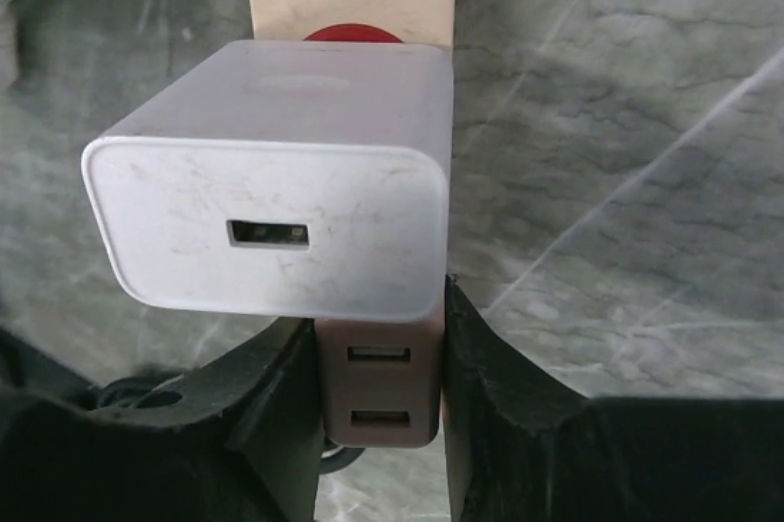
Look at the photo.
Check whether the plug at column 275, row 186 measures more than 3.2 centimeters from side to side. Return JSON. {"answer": true}
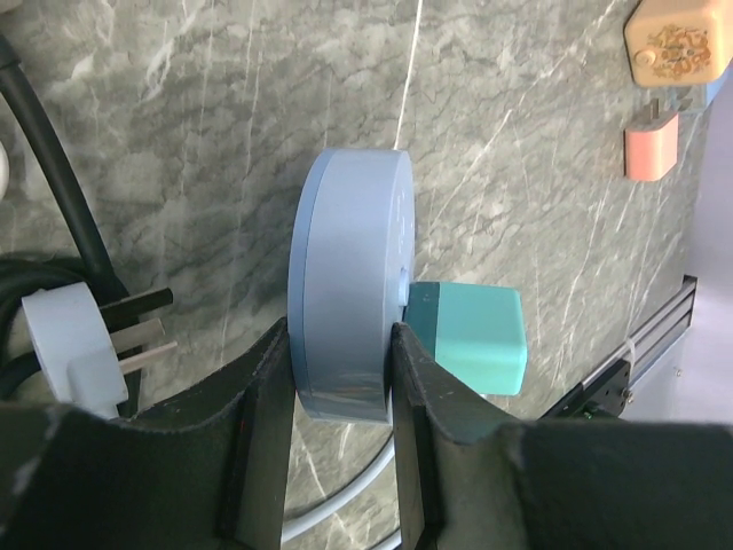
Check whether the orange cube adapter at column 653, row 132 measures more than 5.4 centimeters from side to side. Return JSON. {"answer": false}
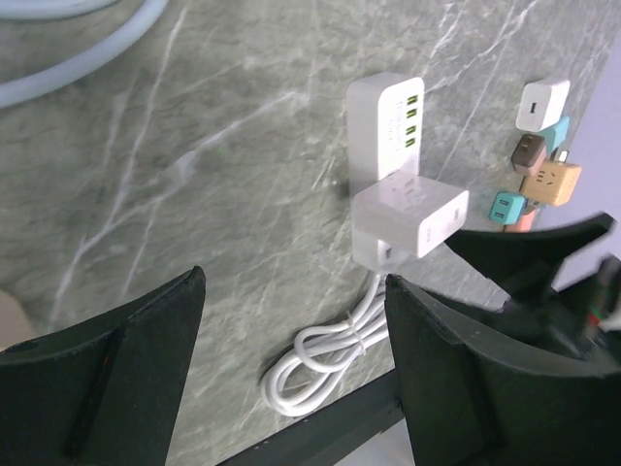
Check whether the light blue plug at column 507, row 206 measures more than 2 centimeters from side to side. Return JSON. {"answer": true}
